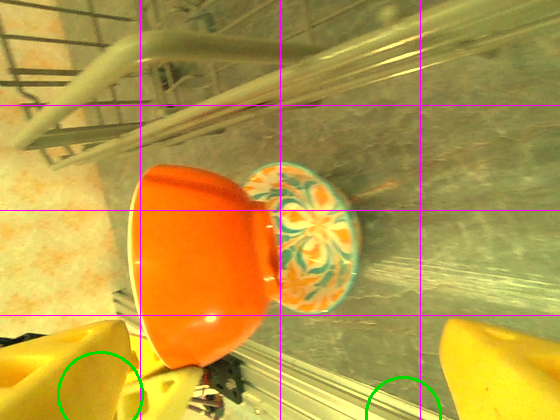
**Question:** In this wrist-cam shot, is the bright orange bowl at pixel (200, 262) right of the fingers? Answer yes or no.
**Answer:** No.

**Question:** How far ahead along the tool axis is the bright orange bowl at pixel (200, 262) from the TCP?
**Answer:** 5.6 cm.

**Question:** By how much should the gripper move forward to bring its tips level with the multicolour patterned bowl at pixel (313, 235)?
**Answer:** 19.7 cm.

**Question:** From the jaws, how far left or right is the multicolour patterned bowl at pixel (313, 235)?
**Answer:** Right by 2.6 cm.

